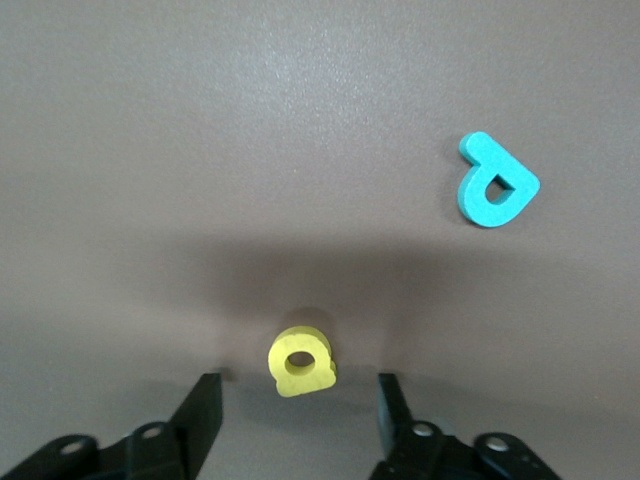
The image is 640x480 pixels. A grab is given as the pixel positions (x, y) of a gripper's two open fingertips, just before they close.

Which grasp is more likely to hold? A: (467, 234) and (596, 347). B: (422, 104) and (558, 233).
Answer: B

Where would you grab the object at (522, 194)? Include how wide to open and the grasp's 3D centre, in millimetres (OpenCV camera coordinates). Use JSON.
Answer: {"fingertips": [[435, 231], [527, 132]], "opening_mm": 48, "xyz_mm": [58, -22, 141]}

